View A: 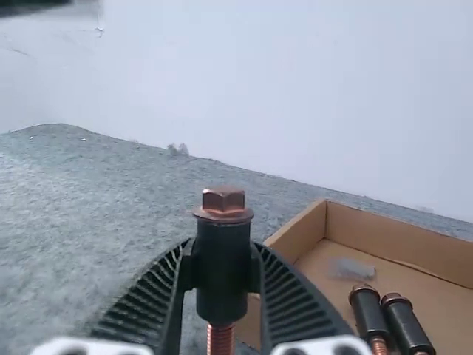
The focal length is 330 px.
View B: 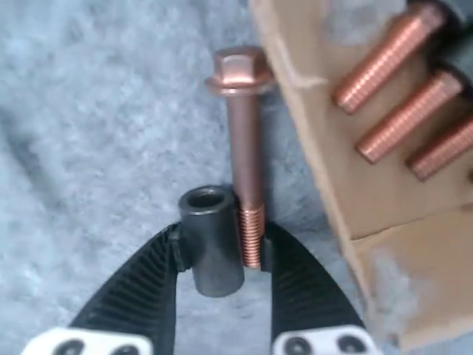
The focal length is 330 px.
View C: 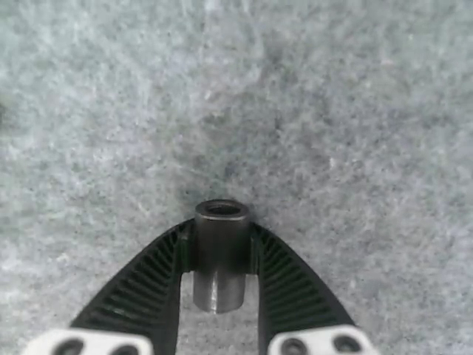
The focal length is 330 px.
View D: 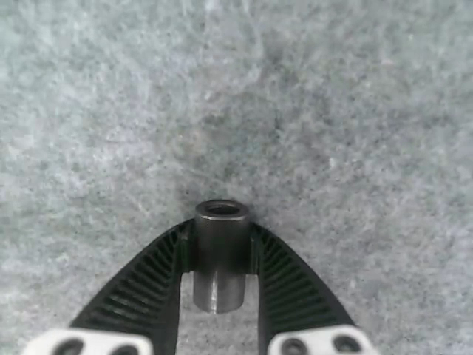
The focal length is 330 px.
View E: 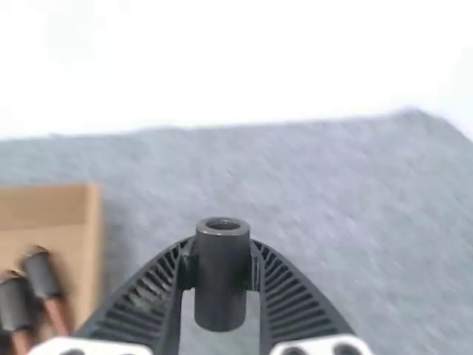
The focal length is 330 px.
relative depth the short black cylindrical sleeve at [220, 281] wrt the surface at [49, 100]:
-25 cm
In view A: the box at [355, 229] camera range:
30 cm
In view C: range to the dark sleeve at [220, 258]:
11 cm
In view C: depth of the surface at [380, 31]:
10 cm
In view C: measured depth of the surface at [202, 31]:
10 cm
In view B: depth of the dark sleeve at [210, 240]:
10 cm
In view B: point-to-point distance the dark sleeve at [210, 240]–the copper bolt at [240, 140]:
3 cm
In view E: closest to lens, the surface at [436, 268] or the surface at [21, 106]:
the surface at [436, 268]
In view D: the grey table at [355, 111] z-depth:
11 cm
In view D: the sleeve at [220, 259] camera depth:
11 cm
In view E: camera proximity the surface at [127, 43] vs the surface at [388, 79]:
the surface at [127, 43]
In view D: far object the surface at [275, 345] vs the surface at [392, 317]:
the surface at [392, 317]
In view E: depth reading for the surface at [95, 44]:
34 cm
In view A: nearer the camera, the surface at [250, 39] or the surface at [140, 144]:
the surface at [250, 39]
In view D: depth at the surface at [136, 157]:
12 cm
